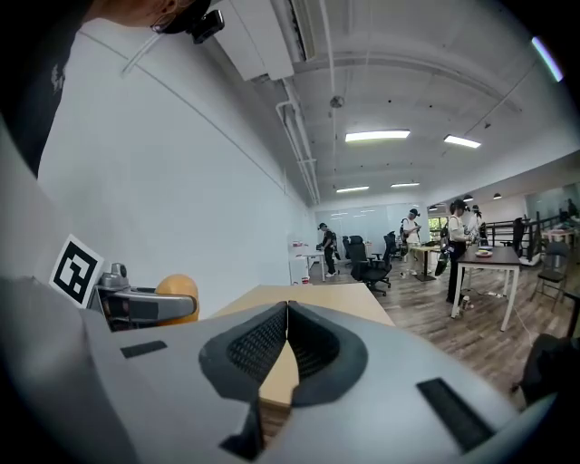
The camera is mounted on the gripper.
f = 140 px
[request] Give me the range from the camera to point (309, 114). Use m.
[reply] 2.065 m
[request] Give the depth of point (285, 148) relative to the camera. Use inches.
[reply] 109.4 in
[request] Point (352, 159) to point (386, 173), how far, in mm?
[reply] 1752 mm
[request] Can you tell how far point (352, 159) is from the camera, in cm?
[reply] 377.0 cm
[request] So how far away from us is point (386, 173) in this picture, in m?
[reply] 4.278 m
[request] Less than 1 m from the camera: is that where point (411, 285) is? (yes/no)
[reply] no
